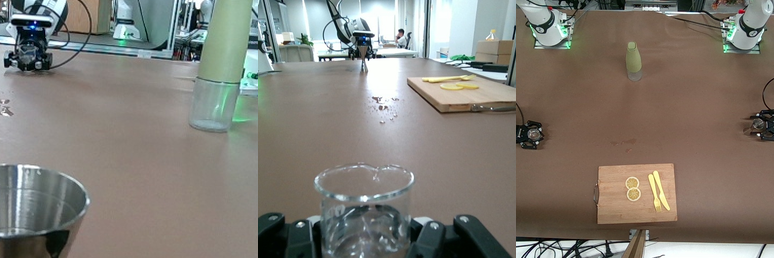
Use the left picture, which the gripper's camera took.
The actual distance between pixel (192,254) and the jigger at (10,235) is close to 9.5 inches.
Measured from the camera, the closer of pixel (185,165) and the jigger at (10,235) is the jigger at (10,235).
Pixel (146,67) is at a depth of 59.4 inches.
Looking through the camera, pixel (192,254) is about 12.3 inches away.
The depth of pixel (232,17) is 25.9 inches.
The distance of pixel (146,67) from pixel (232,17) is about 33.9 inches.
Measured from the camera, pixel (242,107) is 37.5 inches away.
